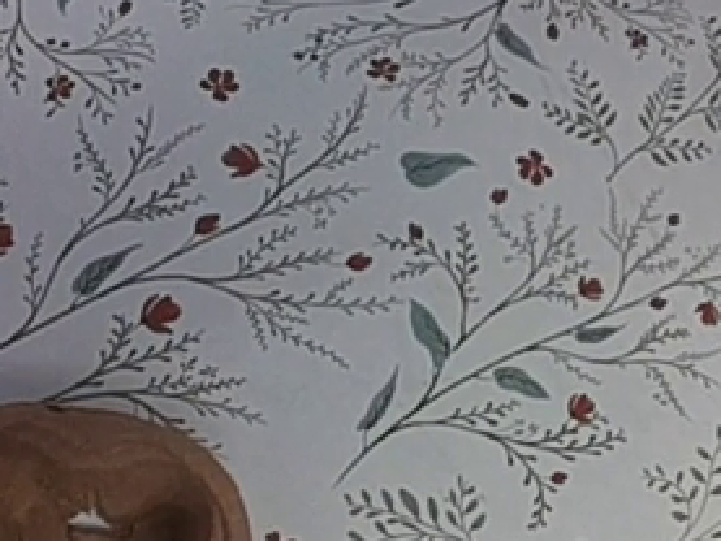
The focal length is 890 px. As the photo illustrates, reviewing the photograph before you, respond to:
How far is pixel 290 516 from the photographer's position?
0.304 meters

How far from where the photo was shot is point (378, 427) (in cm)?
32.3

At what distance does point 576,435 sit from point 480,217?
99 millimetres

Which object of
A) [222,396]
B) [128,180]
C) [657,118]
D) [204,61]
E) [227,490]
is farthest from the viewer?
[657,118]

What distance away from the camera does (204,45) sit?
384mm

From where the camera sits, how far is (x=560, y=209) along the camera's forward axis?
37.5 cm

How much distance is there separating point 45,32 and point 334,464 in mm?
226

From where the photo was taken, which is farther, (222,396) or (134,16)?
(134,16)

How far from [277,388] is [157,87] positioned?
0.465ft

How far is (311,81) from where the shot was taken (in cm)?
38.4

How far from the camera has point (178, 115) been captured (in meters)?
0.366

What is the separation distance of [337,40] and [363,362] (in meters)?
0.153

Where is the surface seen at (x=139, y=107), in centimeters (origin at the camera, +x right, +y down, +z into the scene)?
(-9.5, -6.7, 36.5)

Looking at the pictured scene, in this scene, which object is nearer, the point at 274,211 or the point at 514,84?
the point at 274,211

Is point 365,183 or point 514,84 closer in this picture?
point 365,183

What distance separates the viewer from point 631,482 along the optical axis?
0.326 meters

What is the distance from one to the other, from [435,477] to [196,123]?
0.173 m

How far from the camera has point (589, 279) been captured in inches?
14.24

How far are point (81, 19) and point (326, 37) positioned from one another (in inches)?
4.46

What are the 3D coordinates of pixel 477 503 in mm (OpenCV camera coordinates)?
(41, 85, 315)

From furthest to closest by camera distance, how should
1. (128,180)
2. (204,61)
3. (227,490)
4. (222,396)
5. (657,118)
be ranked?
(657,118) > (204,61) > (128,180) > (222,396) > (227,490)

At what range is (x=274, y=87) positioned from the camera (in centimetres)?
38.0

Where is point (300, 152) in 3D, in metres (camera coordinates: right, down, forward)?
(-0.025, -0.049, 0.367)
